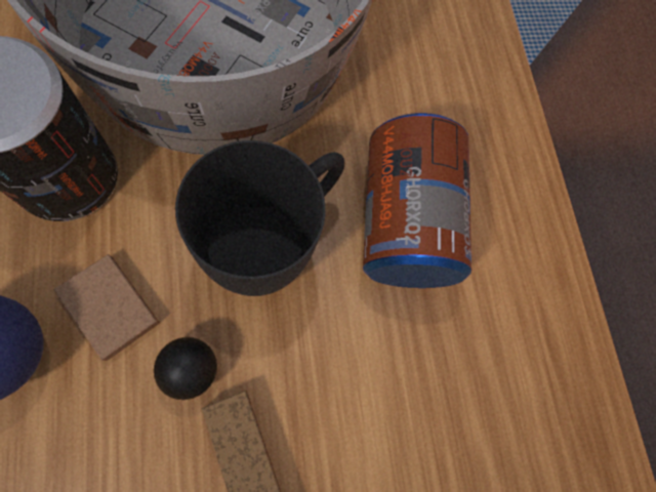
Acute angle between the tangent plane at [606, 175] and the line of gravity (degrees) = 0
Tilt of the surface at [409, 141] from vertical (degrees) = 64
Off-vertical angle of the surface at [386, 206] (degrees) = 40
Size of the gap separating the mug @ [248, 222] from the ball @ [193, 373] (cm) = 3.7
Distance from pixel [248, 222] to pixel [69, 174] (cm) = 12.2
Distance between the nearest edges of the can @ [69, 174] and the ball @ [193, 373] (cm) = 11.6
